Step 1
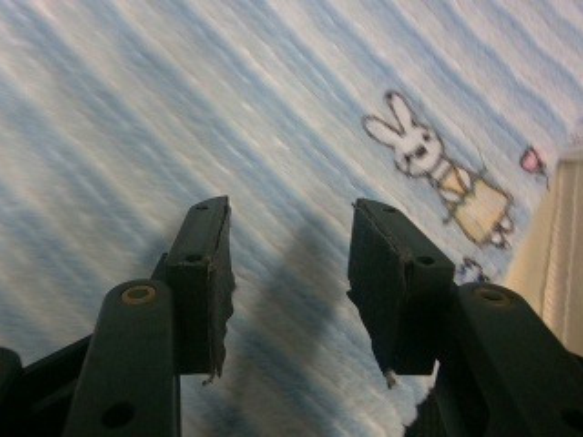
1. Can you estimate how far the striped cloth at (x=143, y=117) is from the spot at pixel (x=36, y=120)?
3.1 cm
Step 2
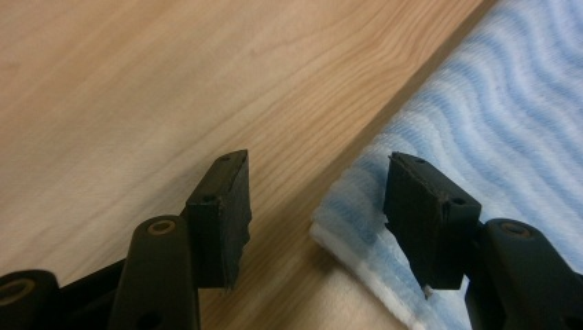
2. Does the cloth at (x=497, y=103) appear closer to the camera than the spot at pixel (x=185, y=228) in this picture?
No
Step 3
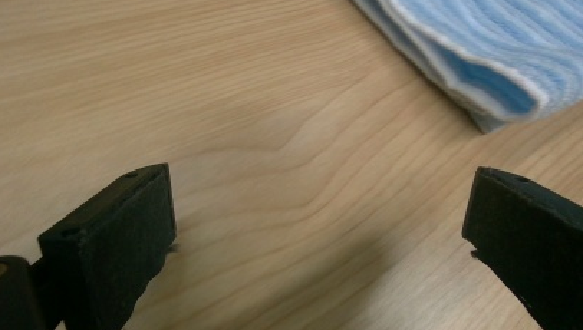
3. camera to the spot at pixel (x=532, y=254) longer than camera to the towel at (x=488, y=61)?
No
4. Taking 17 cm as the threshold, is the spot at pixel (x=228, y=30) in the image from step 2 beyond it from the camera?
No
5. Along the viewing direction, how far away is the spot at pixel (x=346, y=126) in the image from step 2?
12.3 cm
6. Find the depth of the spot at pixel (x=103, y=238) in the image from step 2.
10.4 cm
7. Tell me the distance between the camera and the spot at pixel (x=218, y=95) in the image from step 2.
11.7 cm
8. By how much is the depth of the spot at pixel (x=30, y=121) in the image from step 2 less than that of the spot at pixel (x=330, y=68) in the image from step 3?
4.2 cm
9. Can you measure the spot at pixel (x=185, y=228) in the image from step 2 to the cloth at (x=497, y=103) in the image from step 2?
12.9 cm
